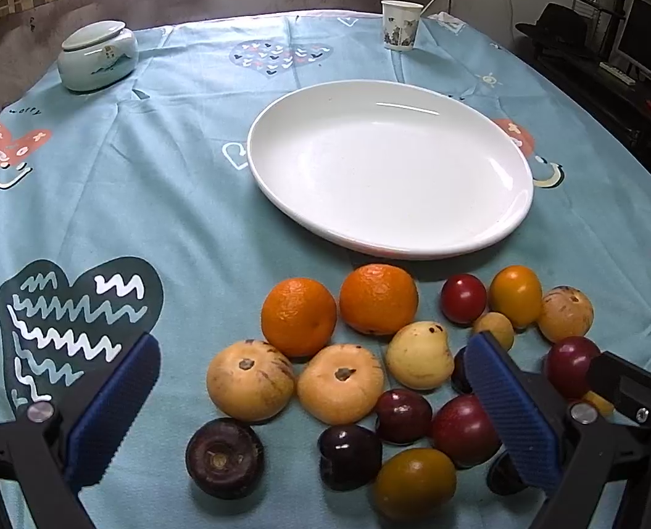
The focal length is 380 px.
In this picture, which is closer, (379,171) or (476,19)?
(379,171)

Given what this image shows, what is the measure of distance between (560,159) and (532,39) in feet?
3.63

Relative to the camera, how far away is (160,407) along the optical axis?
19.3 cm

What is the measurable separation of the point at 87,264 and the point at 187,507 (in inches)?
7.57

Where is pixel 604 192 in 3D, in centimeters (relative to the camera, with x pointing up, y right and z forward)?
(7.1, 31.4, 33.6)

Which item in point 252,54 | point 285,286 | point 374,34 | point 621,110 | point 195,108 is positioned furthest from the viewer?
point 621,110

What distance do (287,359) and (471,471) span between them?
12.1 centimetres

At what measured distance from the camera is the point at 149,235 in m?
0.28

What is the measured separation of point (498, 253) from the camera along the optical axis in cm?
28.3

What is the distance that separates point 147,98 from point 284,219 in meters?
0.30

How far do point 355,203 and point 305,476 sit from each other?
20.7 cm

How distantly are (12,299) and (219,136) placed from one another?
258 millimetres

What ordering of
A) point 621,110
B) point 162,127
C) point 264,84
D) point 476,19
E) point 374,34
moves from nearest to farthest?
point 162,127, point 264,84, point 374,34, point 621,110, point 476,19

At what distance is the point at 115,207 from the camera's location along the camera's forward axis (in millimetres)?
293

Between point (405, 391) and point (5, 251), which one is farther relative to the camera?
point (5, 251)

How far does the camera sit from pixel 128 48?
1.471 feet

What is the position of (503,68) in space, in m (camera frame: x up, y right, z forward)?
(0.313, 0.297, 0.512)

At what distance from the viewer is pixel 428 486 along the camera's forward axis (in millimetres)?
147

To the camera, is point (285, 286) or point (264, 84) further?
point (264, 84)

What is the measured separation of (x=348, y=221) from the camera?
28.9 centimetres

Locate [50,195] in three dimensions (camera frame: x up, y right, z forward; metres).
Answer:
(0.061, -0.270, 0.298)

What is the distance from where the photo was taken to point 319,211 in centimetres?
29.3

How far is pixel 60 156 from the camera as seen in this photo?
33.7 cm
